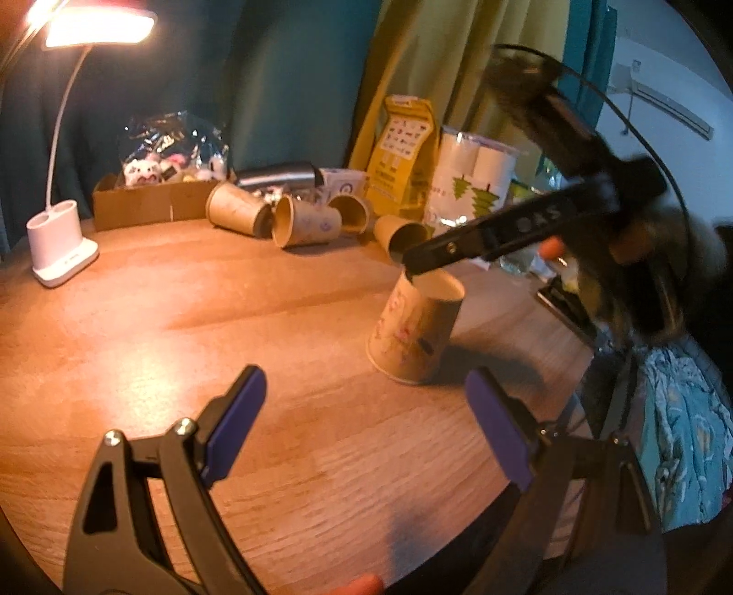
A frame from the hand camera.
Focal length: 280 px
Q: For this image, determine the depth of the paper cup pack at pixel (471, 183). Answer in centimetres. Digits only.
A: 43.8
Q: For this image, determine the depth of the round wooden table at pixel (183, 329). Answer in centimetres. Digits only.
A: 21.4
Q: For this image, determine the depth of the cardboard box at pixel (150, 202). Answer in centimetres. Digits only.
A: 32.4
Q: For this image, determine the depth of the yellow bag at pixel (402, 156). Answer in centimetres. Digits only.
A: 49.2
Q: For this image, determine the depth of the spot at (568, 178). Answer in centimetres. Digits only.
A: 11.2
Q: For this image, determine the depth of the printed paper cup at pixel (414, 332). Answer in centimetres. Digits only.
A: 21.0
